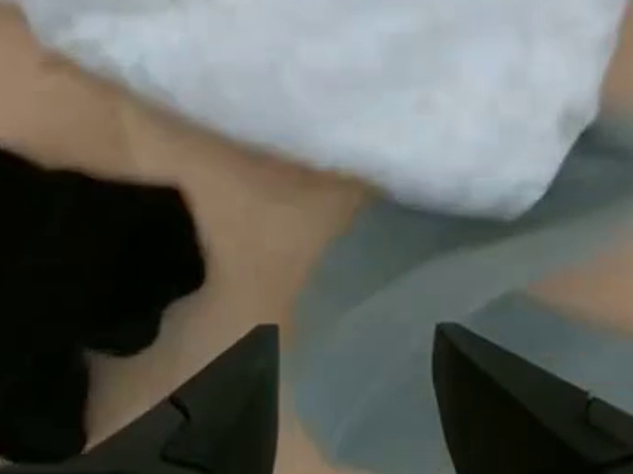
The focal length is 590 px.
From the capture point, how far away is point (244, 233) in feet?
0.796

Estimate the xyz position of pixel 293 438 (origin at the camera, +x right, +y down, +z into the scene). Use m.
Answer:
(-0.010, 0.086, 0.247)

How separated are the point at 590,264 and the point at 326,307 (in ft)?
0.341

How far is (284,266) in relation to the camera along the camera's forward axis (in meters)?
0.242

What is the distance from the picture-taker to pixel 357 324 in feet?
0.754

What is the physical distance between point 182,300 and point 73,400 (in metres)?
0.058

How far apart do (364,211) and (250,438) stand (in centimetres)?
17.0

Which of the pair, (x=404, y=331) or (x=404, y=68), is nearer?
(x=404, y=68)

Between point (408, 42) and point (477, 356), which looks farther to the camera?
point (408, 42)

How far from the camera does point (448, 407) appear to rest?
3.84 inches

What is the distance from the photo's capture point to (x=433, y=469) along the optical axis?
0.789 feet

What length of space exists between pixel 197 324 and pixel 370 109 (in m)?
0.119

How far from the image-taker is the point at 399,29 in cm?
18.2

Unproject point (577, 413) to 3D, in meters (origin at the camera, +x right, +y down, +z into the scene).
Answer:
(0.031, 0.021, 0.070)

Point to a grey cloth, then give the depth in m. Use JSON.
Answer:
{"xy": [442, 309], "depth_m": 0.215}

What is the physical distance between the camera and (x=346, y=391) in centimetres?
23.5

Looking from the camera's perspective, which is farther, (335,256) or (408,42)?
(335,256)

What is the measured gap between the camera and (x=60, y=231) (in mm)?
227
